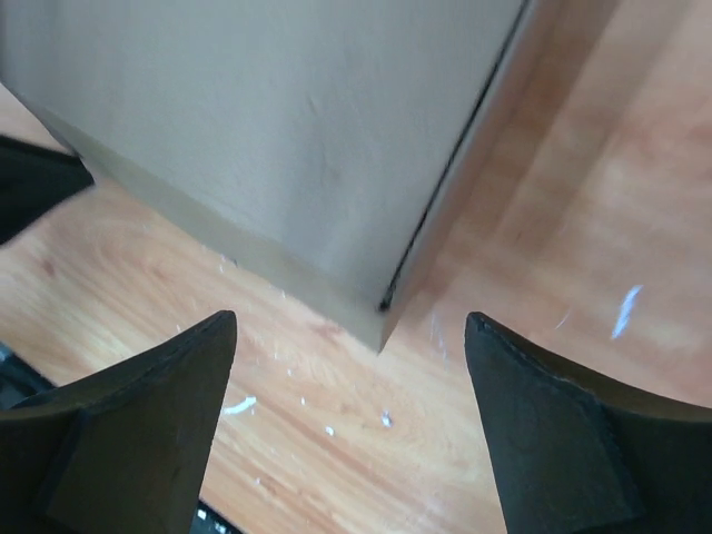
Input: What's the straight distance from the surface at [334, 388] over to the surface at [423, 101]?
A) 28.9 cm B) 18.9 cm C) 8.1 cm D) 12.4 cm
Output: B)
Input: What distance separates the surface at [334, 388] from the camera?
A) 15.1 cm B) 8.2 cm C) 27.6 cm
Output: C)
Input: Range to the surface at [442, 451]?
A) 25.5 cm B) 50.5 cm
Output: A)
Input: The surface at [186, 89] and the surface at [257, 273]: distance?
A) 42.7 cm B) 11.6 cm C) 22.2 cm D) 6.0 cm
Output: B)
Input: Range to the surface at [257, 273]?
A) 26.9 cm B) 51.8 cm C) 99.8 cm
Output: A)
